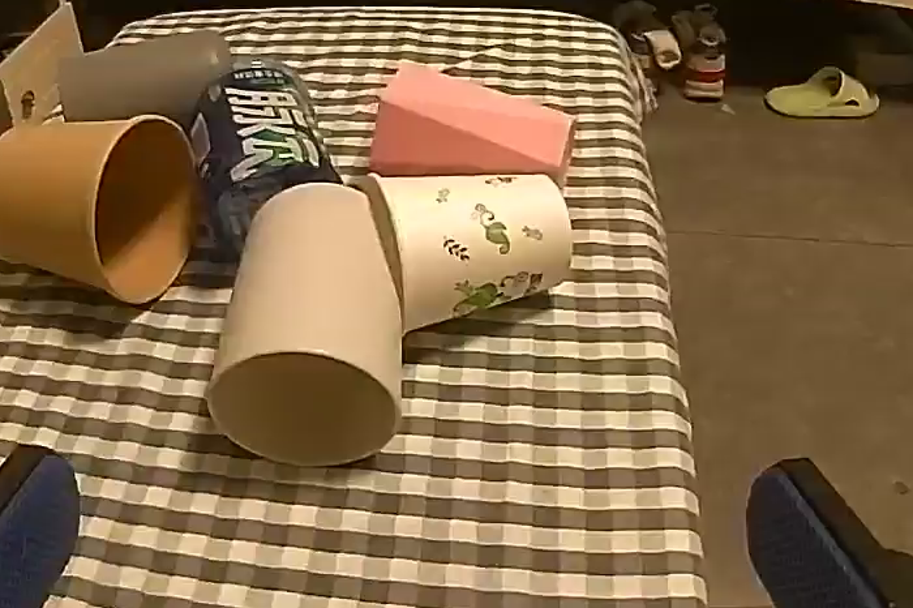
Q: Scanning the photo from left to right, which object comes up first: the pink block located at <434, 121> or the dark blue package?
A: the dark blue package
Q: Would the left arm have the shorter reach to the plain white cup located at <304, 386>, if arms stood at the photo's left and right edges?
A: yes
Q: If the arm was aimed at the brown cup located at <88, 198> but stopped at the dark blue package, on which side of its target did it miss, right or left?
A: right
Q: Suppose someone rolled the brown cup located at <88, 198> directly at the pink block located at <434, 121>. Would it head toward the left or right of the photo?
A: right
